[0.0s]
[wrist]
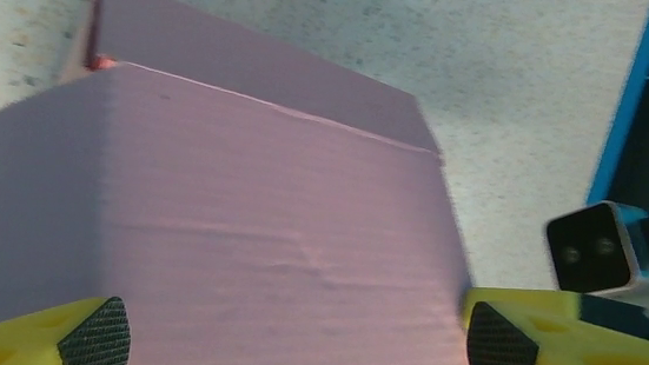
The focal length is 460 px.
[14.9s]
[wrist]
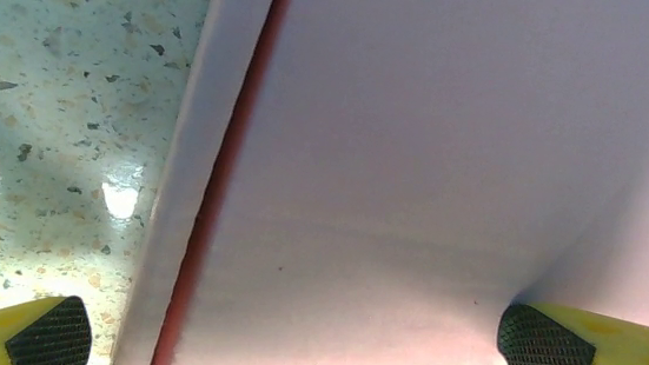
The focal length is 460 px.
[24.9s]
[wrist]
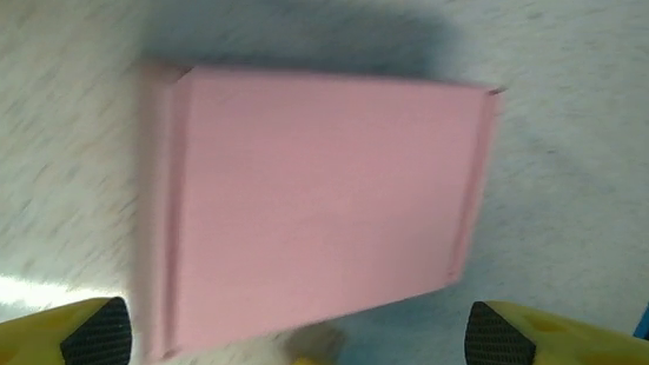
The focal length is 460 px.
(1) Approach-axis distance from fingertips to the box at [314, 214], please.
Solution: 80 millimeters from the fingertips.
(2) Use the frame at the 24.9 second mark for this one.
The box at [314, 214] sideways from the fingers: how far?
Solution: Should be 7 millimeters to the right.
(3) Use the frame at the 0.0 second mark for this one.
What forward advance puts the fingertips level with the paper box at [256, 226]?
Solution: Something like 40 millimeters.
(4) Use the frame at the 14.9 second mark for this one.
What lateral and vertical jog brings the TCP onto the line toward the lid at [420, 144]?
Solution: Approximately 27 millimeters to the right and 28 millimeters up.
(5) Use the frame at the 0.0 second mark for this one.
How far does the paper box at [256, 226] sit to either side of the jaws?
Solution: Probably 12 millimeters to the left.
